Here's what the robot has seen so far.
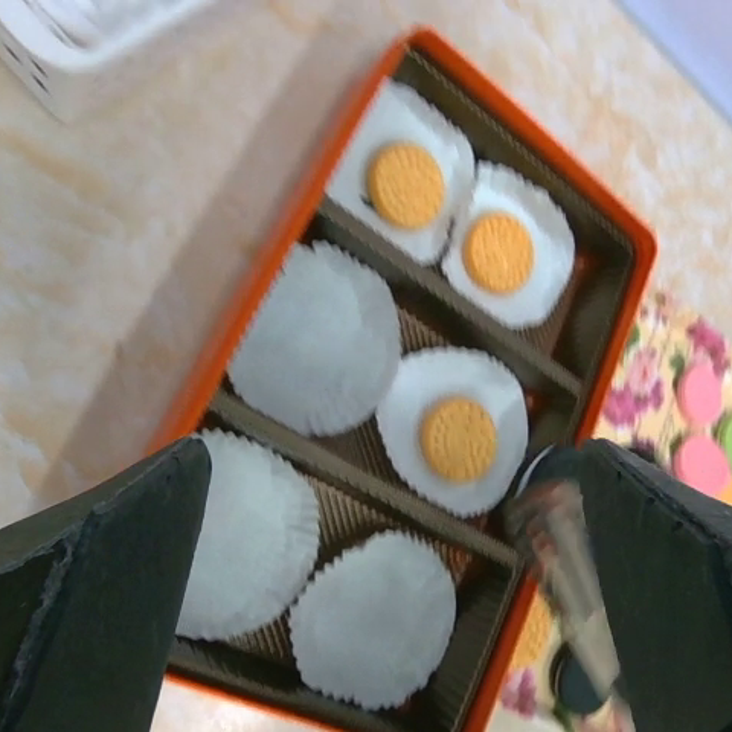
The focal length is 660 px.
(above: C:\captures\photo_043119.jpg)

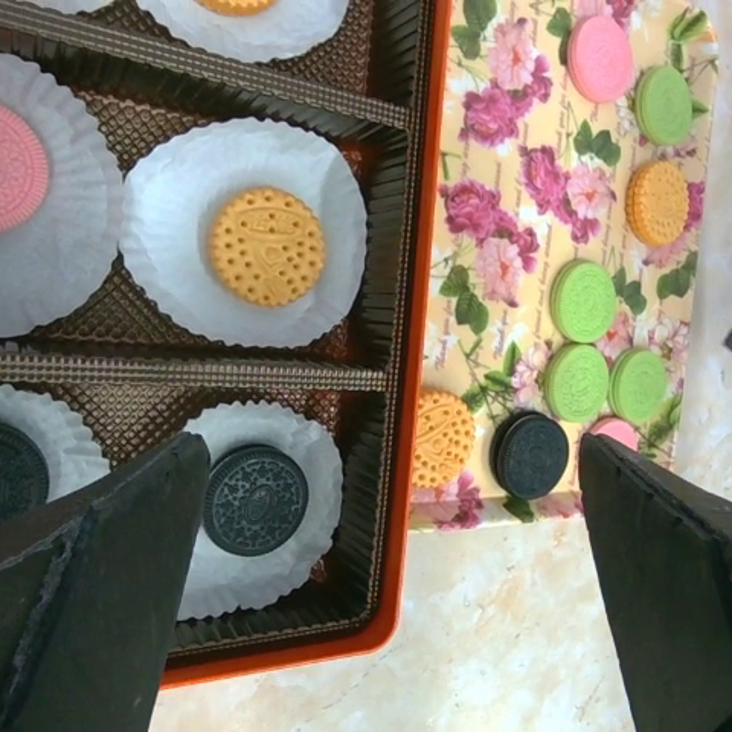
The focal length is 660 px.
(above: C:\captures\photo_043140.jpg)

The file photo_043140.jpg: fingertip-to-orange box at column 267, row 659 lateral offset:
4.6 cm to the left
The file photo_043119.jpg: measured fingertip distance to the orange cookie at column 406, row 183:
25.0 cm
